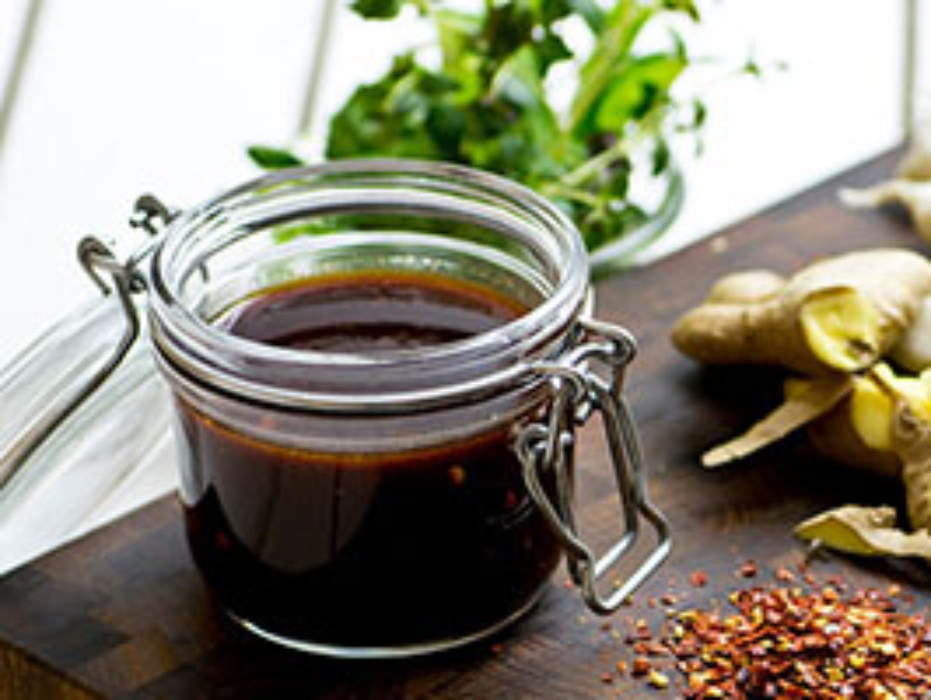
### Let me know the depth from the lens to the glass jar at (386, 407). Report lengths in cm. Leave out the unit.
102.3

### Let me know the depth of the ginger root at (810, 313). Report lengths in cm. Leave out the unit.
113.0

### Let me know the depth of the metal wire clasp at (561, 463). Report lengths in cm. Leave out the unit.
105.8

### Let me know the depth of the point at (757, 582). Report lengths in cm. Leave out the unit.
109.2

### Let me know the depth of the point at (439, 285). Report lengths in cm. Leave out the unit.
107.3

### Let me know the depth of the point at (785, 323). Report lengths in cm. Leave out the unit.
113.3

